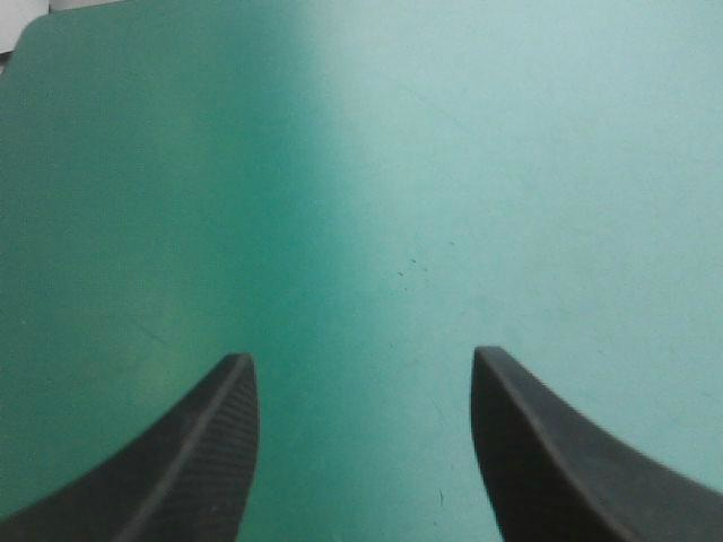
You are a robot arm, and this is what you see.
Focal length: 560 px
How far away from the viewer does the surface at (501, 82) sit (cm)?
46.8 centimeters

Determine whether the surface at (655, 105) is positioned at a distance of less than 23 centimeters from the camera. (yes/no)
no

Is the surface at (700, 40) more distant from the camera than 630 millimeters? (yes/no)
no

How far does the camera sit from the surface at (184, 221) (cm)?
40.6 centimeters

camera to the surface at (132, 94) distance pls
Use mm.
511 millimeters

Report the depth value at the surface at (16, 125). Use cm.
50.1 centimeters

